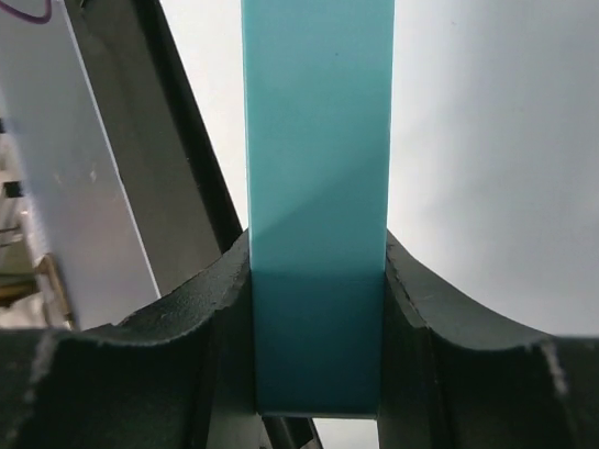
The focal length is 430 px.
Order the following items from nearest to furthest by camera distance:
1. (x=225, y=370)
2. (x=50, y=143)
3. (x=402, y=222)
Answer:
(x=225, y=370) < (x=402, y=222) < (x=50, y=143)

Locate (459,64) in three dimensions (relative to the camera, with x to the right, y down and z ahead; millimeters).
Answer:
(74, -74, 196)

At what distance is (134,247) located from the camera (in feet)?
1.528

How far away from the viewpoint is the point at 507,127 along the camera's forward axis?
0.184 metres

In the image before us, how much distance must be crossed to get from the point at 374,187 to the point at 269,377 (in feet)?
0.189

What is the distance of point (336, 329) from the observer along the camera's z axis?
115 millimetres

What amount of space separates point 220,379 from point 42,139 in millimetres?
708

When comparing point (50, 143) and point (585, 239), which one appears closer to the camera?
point (585, 239)

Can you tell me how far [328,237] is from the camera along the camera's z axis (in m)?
0.113

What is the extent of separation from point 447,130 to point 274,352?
0.467 feet

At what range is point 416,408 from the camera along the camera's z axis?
7.0cm

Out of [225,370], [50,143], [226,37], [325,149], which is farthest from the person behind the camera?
[50,143]

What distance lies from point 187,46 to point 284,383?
1.049 ft

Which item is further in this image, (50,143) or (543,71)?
(50,143)

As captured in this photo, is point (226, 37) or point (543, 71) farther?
point (226, 37)

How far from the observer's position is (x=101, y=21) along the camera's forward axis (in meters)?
0.458

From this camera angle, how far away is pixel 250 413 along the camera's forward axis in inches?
4.24

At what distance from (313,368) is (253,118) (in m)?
0.068

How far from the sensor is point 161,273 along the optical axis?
16.63 inches

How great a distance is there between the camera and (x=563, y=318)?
17.4 cm

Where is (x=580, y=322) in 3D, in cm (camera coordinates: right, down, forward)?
(11.6, 4.0, 17.0)

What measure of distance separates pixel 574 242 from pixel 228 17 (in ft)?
0.887

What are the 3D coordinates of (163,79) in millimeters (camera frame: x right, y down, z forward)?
(-120, -128, 386)
